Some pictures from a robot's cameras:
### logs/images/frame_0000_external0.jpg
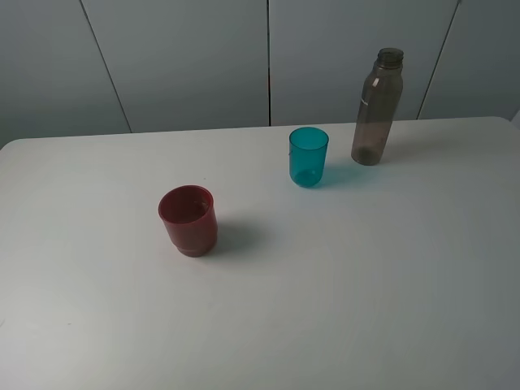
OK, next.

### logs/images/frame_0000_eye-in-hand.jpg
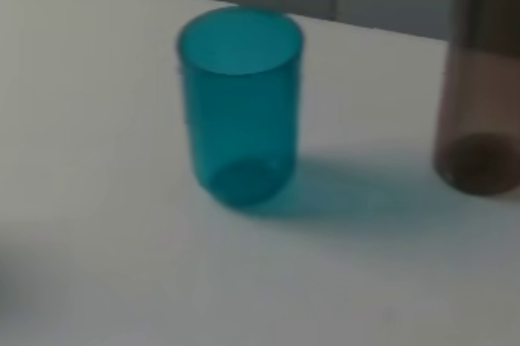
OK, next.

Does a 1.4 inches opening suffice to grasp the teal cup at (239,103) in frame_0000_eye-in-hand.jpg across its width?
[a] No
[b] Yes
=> [a] No
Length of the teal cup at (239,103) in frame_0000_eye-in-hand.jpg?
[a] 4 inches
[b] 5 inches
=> [a] 4 inches
